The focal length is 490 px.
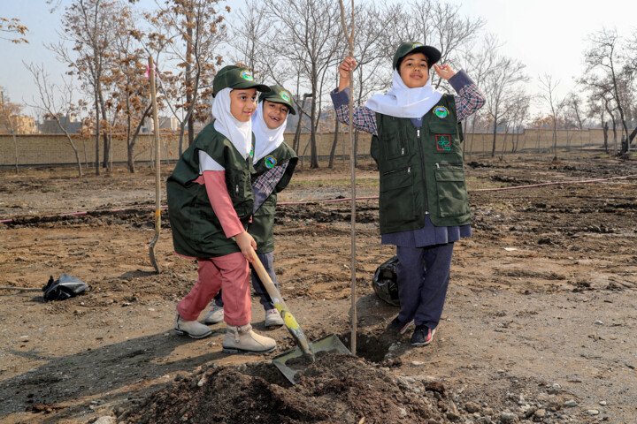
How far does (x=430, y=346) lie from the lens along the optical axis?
3.27 m

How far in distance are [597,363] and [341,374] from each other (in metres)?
1.61

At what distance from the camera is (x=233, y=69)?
3004mm

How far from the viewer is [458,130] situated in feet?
10.8

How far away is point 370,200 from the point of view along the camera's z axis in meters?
11.1

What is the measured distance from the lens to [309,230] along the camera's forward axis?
7637 millimetres

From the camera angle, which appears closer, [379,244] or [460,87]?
[460,87]

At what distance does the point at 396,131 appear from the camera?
3.23 m

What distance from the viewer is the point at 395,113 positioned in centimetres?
322

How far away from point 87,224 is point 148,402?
6.90 m

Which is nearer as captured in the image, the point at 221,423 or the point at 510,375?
the point at 221,423

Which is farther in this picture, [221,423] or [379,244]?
[379,244]

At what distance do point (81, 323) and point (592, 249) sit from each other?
232 inches

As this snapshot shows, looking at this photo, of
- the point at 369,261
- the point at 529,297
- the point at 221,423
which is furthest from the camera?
the point at 369,261

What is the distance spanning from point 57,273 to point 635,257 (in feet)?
21.5

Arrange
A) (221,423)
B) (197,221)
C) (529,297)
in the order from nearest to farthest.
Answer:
(221,423), (197,221), (529,297)

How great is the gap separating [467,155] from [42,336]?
41556 mm

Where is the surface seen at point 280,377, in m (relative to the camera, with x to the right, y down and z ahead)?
(-0.22, 0.93, 2.75)

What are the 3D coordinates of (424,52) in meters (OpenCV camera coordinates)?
(0.68, -1.03, 3.16)

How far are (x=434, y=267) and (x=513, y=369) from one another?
78cm

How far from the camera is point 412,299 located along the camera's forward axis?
11.1 feet

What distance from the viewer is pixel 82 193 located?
14188 mm

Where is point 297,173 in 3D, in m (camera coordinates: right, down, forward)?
(-0.95, -1.75, 22.23)
